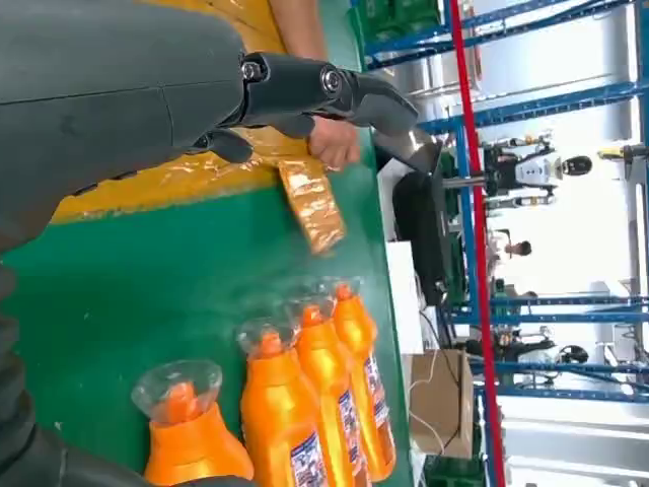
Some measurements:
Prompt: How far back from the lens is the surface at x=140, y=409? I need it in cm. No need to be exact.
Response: about 29 cm

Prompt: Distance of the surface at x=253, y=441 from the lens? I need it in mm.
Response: about 380 mm

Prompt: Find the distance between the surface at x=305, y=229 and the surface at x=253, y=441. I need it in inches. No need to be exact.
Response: about 9 in

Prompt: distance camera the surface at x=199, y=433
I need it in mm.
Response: about 292 mm

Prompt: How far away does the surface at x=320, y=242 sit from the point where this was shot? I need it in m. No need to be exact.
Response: about 0.54 m

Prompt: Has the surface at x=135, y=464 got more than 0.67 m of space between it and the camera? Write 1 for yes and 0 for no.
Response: 0

